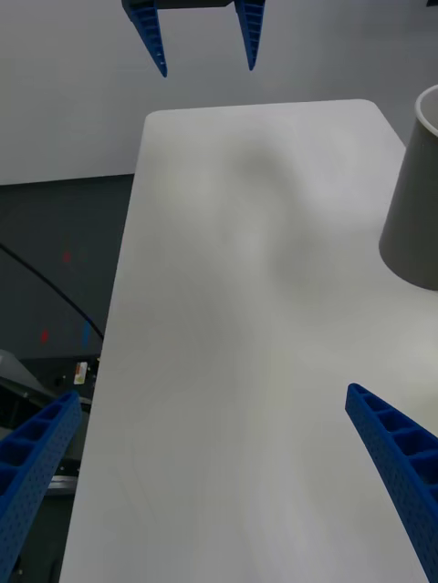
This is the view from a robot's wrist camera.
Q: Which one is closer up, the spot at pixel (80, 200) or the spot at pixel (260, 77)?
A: The spot at pixel (260, 77).
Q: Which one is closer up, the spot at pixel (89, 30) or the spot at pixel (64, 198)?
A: The spot at pixel (89, 30).
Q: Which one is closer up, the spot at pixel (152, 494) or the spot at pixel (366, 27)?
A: The spot at pixel (152, 494).
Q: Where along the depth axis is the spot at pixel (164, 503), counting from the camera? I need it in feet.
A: 1.2 feet.
